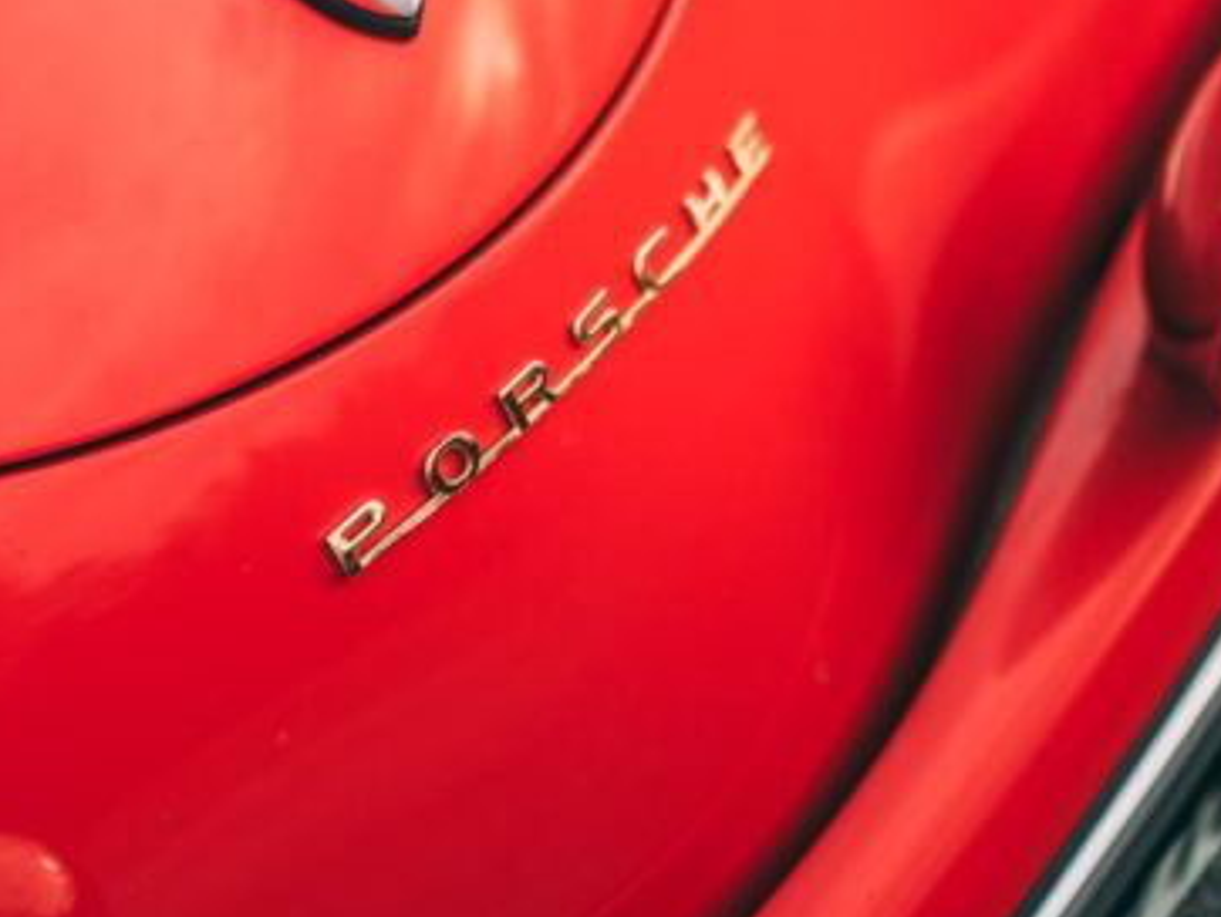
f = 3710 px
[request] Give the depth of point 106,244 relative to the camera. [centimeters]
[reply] Somewhere near 85.4 cm.
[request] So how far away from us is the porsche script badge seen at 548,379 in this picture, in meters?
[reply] Its depth is about 0.876 m.
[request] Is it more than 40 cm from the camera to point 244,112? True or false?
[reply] true
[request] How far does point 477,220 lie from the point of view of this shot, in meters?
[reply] 0.884 m.
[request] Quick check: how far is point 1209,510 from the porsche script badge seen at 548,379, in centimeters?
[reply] Approximately 21.3 cm.
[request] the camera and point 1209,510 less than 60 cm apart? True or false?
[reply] false
